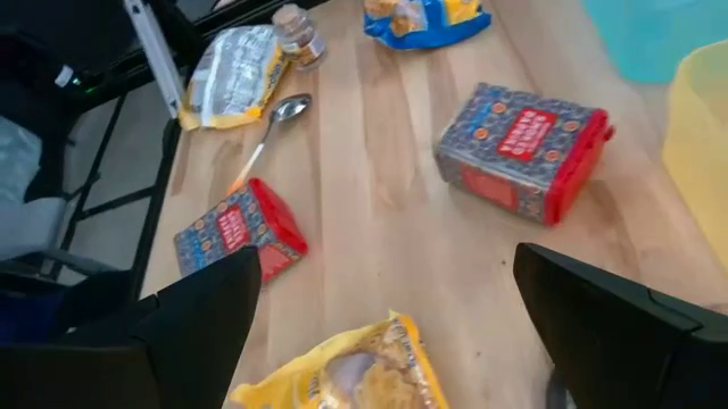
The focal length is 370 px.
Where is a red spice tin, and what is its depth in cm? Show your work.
Location: (519, 147)
Edges: (496, 202), (543, 99)
Apparent size = sqrt((543 - 496)^2 + (202 - 99)^2) = 113 px
Physical size ≈ 6.9 cm
Distance from the camera = focal length * physical size / apparent size = 370 * 6.9 / 113 = 22.6 cm
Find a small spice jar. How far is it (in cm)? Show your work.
Location: (299, 39)
Edges: (281, 47), (314, 27)
Apparent size = sqrt((314 - 281)^2 + (47 - 27)^2) = 39 px
Physical size ≈ 4.0 cm
Distance from the camera = focal length * physical size / apparent size = 370 * 4.0 / 39 = 37.9 cm
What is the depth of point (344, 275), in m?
0.269
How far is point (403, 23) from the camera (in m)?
0.340
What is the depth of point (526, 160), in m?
0.210
